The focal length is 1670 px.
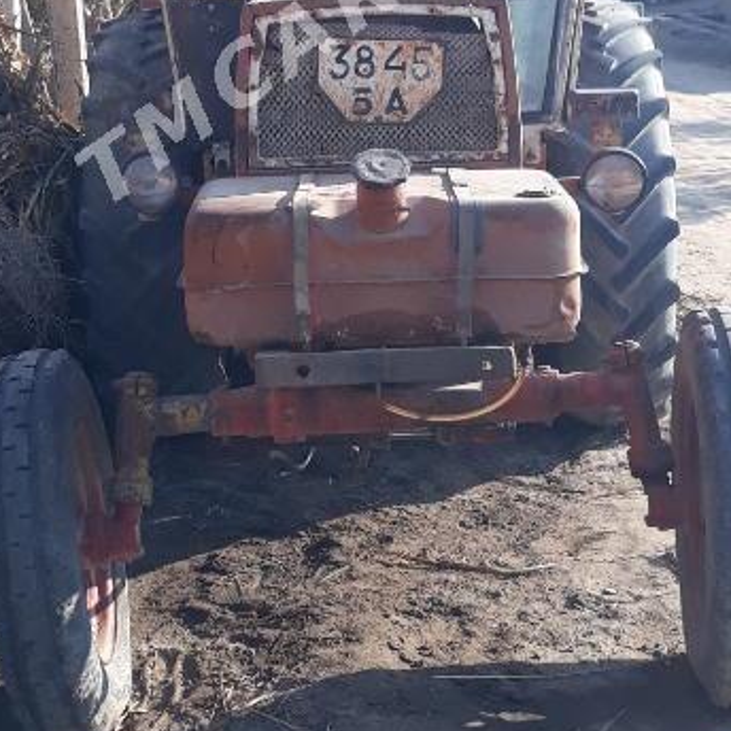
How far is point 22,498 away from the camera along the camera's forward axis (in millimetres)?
3780

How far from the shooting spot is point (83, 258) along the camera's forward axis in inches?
198

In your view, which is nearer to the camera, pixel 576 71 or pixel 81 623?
pixel 81 623

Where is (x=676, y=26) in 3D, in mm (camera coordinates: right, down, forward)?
(4559, -4952, 24231)

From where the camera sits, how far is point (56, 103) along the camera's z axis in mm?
6897

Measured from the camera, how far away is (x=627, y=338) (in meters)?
4.86

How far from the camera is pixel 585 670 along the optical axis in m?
4.32

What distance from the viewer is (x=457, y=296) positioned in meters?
3.81

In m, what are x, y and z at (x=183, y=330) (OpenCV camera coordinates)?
(-0.54, -0.10, 4.96)

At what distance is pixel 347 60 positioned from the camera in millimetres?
4230

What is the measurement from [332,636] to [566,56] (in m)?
1.92

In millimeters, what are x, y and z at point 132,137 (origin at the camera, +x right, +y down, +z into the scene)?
(-718, -703, 5083)

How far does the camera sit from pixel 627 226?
4.80 metres

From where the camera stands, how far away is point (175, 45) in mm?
5030

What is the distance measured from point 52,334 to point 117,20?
4.45 feet

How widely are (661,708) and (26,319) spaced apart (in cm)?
219

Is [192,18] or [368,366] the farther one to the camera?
[192,18]

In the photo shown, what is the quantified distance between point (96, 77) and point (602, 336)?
191 centimetres

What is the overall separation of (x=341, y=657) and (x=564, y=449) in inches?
64.6

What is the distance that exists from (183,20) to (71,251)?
39.2 inches

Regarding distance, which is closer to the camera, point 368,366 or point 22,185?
point 368,366
